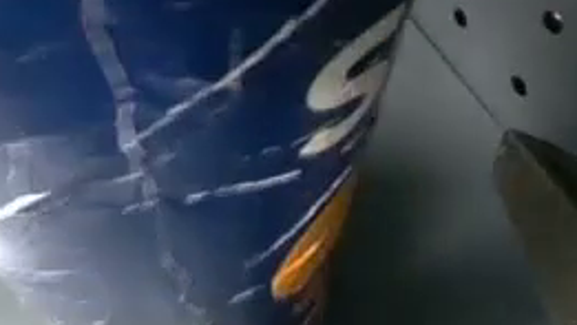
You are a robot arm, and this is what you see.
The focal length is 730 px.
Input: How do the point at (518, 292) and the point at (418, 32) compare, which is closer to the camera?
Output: the point at (518, 292)
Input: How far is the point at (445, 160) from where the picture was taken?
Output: 20.6 cm
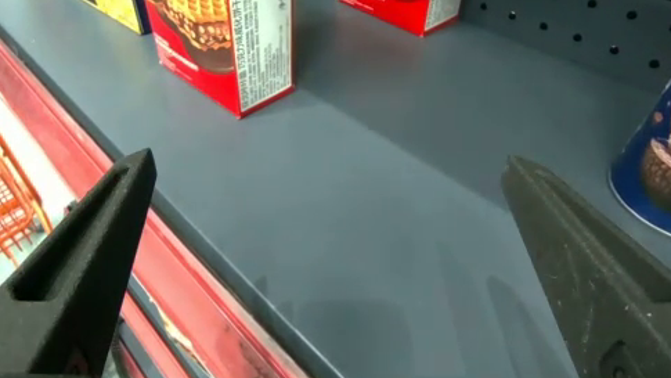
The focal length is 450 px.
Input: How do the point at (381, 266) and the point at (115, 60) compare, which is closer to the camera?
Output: the point at (381, 266)
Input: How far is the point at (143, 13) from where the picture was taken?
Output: 37.2 cm
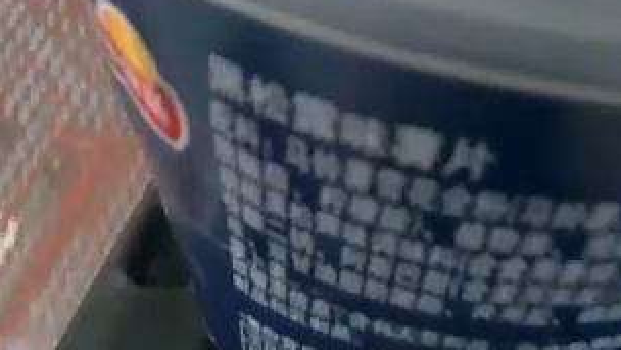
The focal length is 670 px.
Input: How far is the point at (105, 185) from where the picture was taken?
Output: 39.4 cm
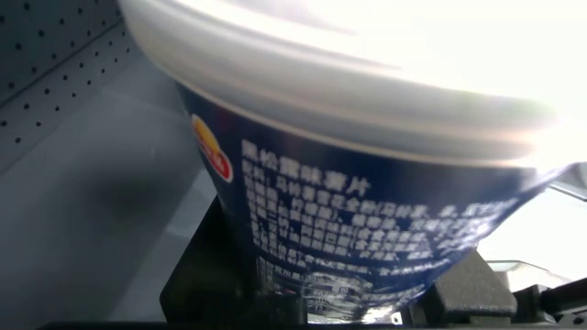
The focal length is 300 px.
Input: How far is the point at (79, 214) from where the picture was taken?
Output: 27.5 cm
